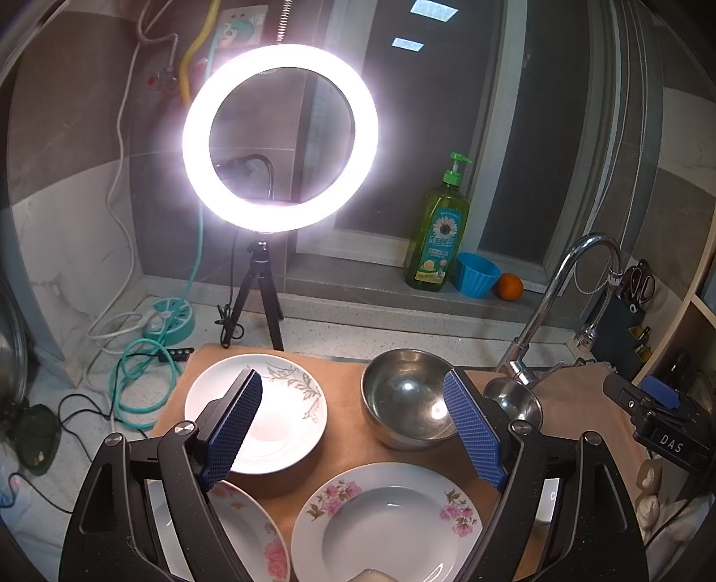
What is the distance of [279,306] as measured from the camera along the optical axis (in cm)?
51.2

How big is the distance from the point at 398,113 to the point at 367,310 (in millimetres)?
423

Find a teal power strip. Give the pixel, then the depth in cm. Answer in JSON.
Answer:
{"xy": [172, 316], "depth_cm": 44.1}

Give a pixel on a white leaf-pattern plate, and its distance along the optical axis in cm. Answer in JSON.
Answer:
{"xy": [287, 403], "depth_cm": 34.2}

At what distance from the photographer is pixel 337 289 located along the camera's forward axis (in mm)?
533

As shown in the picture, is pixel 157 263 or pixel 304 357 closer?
pixel 304 357

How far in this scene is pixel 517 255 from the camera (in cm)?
66.2

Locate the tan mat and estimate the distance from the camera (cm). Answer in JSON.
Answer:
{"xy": [343, 381], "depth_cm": 39.5}

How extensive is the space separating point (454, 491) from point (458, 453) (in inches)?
2.85

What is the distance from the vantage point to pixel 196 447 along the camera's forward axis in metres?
0.065

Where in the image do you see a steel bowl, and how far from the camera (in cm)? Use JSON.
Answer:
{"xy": [403, 399], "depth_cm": 34.8}

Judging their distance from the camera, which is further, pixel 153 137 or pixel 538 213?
pixel 538 213

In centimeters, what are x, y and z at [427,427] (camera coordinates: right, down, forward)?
(9.6, 16.7, 31.6)

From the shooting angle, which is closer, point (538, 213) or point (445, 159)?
point (445, 159)

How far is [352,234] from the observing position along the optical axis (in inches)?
23.60

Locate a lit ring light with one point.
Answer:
(280, 139)

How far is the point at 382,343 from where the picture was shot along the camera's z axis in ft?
1.746

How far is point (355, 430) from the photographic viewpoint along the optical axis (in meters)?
0.326

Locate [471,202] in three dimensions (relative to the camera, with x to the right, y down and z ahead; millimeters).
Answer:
(267, -215, 554)

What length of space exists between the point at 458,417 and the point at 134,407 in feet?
1.455

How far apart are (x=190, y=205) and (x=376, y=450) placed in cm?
51.0

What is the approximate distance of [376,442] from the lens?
31.5 cm
